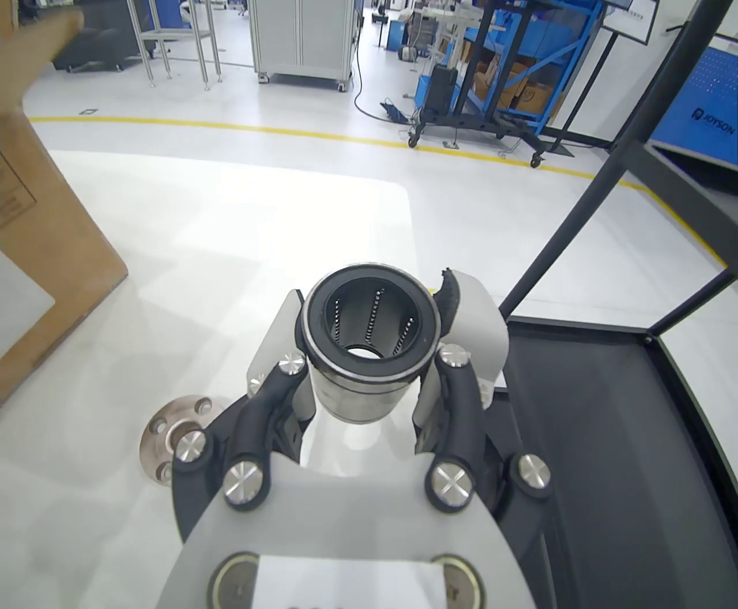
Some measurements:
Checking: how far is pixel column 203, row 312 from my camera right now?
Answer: About 26.6 centimetres
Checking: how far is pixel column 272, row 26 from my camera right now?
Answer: About 242.9 centimetres
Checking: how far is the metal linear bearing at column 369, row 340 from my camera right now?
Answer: About 14.4 centimetres
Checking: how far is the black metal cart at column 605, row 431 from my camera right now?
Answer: About 42.8 centimetres
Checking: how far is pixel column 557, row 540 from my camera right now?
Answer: About 33.1 centimetres
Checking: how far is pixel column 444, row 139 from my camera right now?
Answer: About 217.7 centimetres
